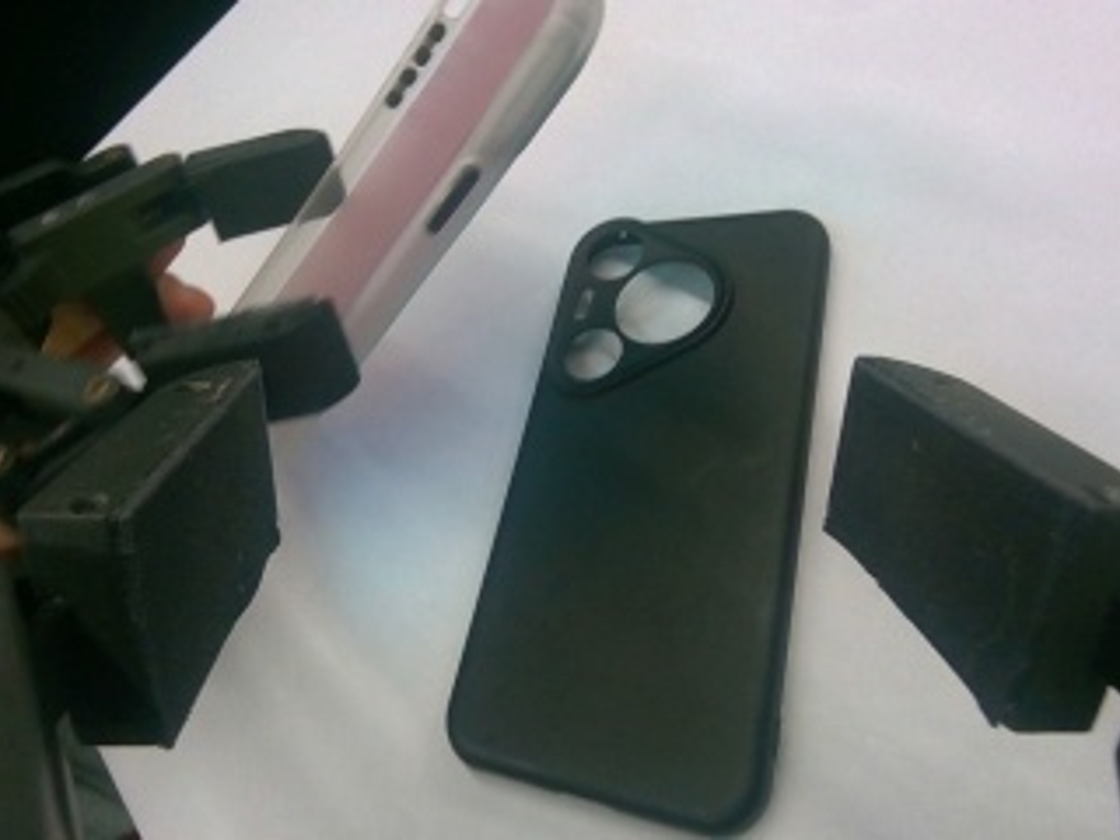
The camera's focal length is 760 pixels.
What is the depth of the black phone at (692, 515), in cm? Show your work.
Actual size: about 7.5 cm
Endpoints: (508, 495), (800, 527)
Size in the image = sqrt((800 - 508)^2 + (527 - 495)^2) = 294 px
Distance = focal length * actual size / size in the image = 760 * 7.5 / 294 = 19.4 cm
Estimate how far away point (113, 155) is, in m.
0.214
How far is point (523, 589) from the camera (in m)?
0.195
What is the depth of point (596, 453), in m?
0.204
